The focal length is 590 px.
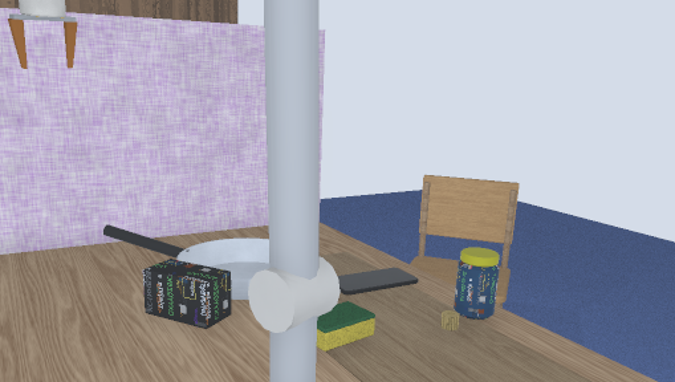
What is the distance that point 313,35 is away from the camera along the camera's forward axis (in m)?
0.54

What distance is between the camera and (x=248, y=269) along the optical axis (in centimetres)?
110.1

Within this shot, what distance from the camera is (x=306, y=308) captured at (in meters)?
0.56

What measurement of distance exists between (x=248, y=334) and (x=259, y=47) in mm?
744

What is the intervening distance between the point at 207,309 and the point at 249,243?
320 mm

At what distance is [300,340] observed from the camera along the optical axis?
1.896 ft

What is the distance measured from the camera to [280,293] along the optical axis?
21.84 inches

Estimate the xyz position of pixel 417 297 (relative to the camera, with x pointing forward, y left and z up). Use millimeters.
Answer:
(1006, -137, -185)

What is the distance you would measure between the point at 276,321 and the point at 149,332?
1.164 feet

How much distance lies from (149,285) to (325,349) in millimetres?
298

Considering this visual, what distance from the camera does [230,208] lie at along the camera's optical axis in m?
1.39

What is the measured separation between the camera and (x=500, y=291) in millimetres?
2379

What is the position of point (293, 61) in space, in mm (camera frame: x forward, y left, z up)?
(530, 39, 113)

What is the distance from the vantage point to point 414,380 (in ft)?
2.39
